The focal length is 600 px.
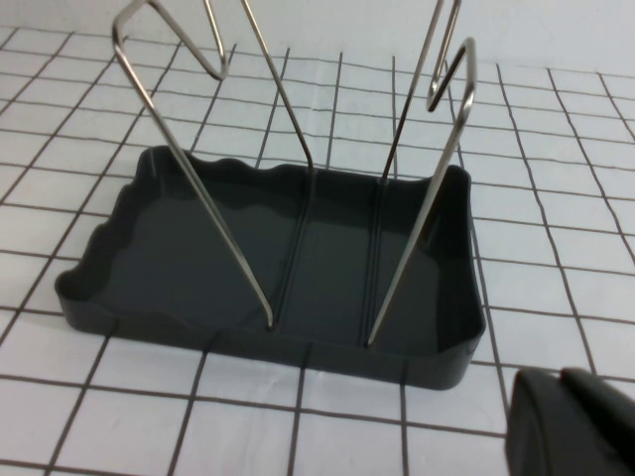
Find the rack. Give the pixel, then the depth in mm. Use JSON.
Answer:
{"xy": [289, 262], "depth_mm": 354}

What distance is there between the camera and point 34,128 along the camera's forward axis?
0.430 metres

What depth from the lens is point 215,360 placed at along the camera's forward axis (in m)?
0.300

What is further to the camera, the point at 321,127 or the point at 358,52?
the point at 358,52

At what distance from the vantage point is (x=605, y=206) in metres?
0.426

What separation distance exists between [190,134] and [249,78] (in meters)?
0.096

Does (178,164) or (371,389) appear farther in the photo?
(178,164)

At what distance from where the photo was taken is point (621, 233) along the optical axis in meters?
0.406

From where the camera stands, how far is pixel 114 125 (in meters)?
0.443

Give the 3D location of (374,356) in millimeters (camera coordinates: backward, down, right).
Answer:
(-285, 50, 28)

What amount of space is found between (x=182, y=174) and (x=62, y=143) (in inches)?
3.79

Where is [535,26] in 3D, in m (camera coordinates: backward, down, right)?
(-0.540, -0.200, 0.195)

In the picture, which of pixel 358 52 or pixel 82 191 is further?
pixel 358 52

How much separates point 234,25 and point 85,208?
247mm

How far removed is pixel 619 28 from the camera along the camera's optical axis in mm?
541

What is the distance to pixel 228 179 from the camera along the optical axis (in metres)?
0.394

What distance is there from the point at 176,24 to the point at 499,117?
289 mm

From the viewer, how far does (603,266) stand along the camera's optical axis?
0.381 meters
